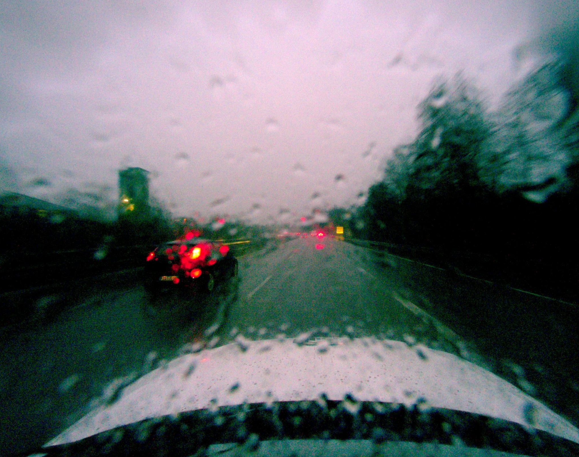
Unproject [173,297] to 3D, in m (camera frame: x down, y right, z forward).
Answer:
(1.39, -2.33, 5.84)

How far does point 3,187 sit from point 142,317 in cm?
2335

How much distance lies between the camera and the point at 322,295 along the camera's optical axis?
22.5 ft

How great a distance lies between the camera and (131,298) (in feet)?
18.5

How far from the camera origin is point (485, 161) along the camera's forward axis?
1655cm

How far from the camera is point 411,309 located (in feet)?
18.0

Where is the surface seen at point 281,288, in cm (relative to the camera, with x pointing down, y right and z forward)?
(171, -19, 794)

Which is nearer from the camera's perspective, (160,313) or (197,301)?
(160,313)

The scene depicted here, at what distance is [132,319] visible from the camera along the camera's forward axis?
5.45 metres

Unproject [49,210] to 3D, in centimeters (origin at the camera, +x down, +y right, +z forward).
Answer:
(-158, -2103, 2642)

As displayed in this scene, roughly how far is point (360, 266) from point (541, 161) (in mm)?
14363

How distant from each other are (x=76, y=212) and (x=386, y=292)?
3098 centimetres

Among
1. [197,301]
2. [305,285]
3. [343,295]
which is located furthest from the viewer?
[305,285]

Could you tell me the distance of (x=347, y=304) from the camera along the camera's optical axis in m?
5.84

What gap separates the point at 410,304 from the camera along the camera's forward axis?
18.8 ft

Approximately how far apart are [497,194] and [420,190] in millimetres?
6591

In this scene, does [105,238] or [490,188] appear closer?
[490,188]

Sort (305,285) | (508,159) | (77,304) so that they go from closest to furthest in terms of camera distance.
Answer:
(77,304) → (305,285) → (508,159)

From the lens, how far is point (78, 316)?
216 inches

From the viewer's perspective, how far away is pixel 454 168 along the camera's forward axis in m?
17.3

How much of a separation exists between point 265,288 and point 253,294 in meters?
1.02

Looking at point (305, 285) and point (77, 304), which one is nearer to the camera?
point (77, 304)

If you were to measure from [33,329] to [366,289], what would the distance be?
22.0ft
